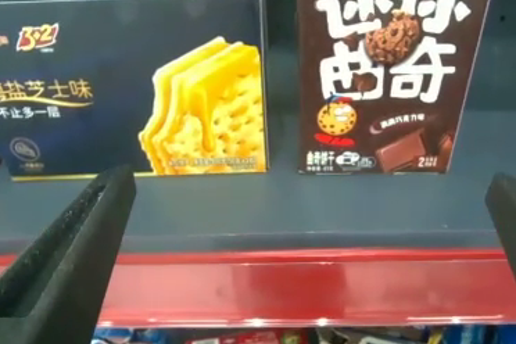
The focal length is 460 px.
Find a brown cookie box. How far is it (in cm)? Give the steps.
Pixel: (393, 60)
Opposite edges: (301, 64), (472, 64)
Apparent span = 472 - 301 = 171 px
Physical span ≈ 8.7 cm
Depth = focal length · physical span / apparent span = 460 · 8.7 / 171 = 23.4 cm
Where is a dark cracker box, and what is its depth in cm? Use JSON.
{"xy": [108, 81], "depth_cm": 24.1}
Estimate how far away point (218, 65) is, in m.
0.234
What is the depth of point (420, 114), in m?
0.250
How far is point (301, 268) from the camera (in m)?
0.236
